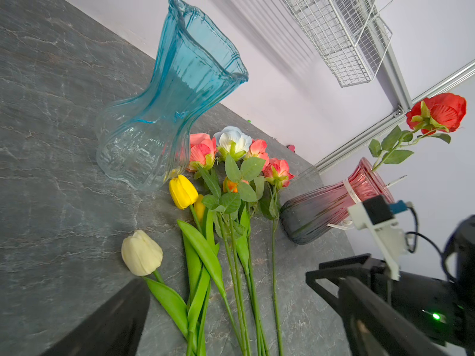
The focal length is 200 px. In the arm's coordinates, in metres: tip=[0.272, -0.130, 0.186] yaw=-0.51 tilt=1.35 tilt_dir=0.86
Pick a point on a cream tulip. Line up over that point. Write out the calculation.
Cream tulip: at (141, 252)
Spot straight below the gripper: (114, 341)
Gap right in the image ≈ -0.011 m (as if seen from straight overhead; perspective puts the point's pixel right of the landing spot)
Gap up in the image ≈ 0.063 m
Image right, in the arm's axes = (cos(yaw), sin(yaw)) = (cos(-0.51), sin(-0.51)) = (0.873, -0.488)
Image up, in the arm's axes = (-sin(yaw), cos(yaw)) = (0.488, 0.873)
Move = gap right × image right + gap up × image up = -0.011 × (0.873, -0.488) + 0.063 × (0.488, 0.873) = (0.021, 0.060) m
Goal = tip + move = (0.272, -0.130) + (0.021, 0.060) = (0.293, -0.070) m
Length of the move = √(0.021² + 0.060²) = 0.064 m
Lined up before the move (within 0.02 m)? 0.064 ≥ 0.02, so no
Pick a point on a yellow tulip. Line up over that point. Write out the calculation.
Yellow tulip: at (181, 188)
Spot straight below the gripper: (114, 341)
Gap right in the image ≈ 0.008 m
Gap up in the image ≈ 0.152 m
Image right, in the arm's axes = (cos(yaw), sin(yaw)) = (cos(-0.51), sin(-0.51)) = (0.873, -0.488)
Image up, in the arm's axes = (-sin(yaw), cos(yaw)) = (0.488, 0.873)
Move = gap right × image right + gap up × image up = 0.008 × (0.873, -0.488) + 0.152 × (0.488, 0.873) = (0.081, 0.129) m
Goal = tip + move = (0.272, -0.130) + (0.081, 0.129) = (0.353, -0.001) m
Length of the move = √(0.081² + 0.129²) = 0.152 m
Lined up before the move (within 0.02 m)? 0.152 ≥ 0.02, so no
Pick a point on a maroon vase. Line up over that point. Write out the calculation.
Maroon vase: at (316, 209)
Spot straight below the gripper: (114, 341)
Gap right in the image ≈ 0.292 m
Gap up in the image ≈ 0.232 m
Image right, in the arm's axes = (cos(yaw), sin(yaw)) = (cos(-0.51), sin(-0.51)) = (0.873, -0.488)
Image up, in the arm's axes = (-sin(yaw), cos(yaw)) = (0.488, 0.873)
Move = gap right × image right + gap up × image up = 0.292 × (0.873, -0.488) + 0.232 × (0.488, 0.873) = (0.368, 0.060) m
Goal = tip + move = (0.272, -0.130) + (0.368, 0.060) = (0.640, -0.070) m
Length of the move = √(0.368² + 0.060²) = 0.373 m
Lined up before the move (within 0.02 m)? 0.373 ≥ 0.02, so no
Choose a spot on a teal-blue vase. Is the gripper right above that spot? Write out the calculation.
Teal-blue vase: at (143, 126)
Spot straight below the gripper: (114, 341)
Gap right in the image ≈ -0.069 m (as if seen from straight overhead; perspective puts the point's pixel right of the landing spot)
Gap up in the image ≈ 0.152 m
Image right, in the arm's axes = (cos(yaw), sin(yaw)) = (cos(-0.51), sin(-0.51)) = (0.873, -0.488)
Image up, in the arm's axes = (-sin(yaw), cos(yaw)) = (0.488, 0.873)
Move = gap right × image right + gap up × image up = -0.069 × (0.873, -0.488) + 0.152 × (0.488, 0.873) = (0.014, 0.166) m
Goal = tip + move = (0.272, -0.130) + (0.014, 0.166) = (0.286, 0.036) m
Length of the move = √(0.014² + 0.166²) = 0.167 m
Lined up (within 0.02 m)? 0.167 ≥ 0.02, so no
